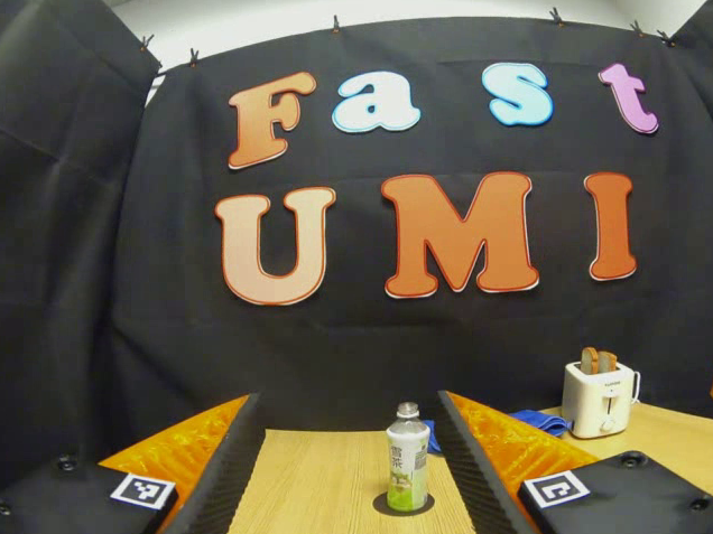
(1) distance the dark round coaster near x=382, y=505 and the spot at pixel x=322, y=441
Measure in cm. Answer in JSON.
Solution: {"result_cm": 31.3}
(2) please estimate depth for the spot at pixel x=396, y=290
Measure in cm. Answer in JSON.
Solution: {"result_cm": 75.6}
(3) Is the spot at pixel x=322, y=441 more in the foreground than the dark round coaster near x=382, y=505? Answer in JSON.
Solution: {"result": false}
